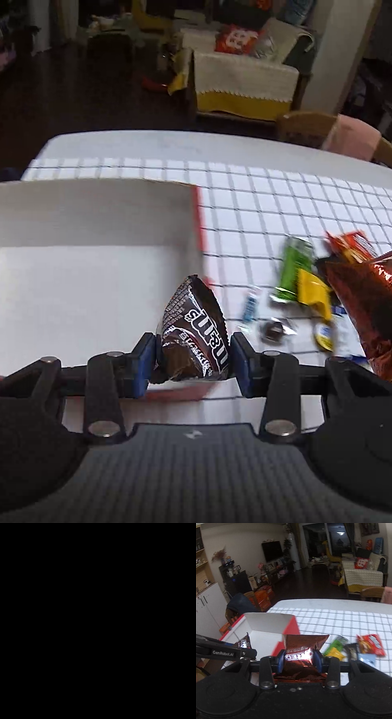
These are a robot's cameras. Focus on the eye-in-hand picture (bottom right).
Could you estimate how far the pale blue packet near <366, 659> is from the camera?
approx. 0.274 meters
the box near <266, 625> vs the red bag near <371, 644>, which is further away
the box
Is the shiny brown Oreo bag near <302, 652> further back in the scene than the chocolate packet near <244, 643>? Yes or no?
no
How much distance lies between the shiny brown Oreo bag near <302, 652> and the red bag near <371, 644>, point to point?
approx. 0.306 meters
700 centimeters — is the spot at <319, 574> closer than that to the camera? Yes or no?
yes
